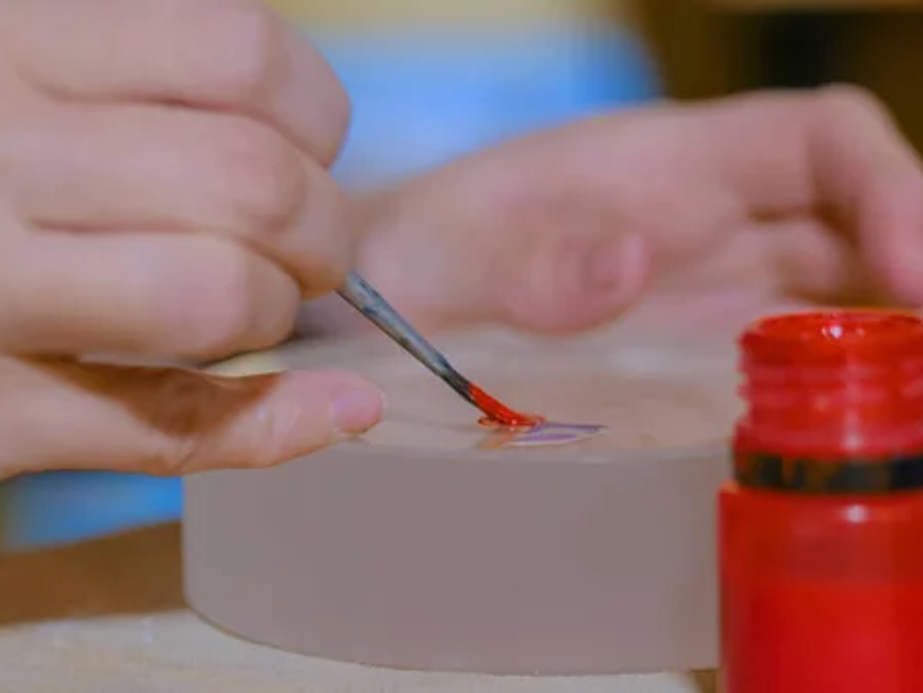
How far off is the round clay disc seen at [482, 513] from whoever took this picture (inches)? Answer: 19.0
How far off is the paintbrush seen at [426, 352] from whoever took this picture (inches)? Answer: 19.7
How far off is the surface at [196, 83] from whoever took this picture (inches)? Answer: 17.0
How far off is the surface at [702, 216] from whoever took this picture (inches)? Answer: 29.1
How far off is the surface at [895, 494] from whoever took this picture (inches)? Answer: 16.2
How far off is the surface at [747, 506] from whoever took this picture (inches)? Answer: 16.5
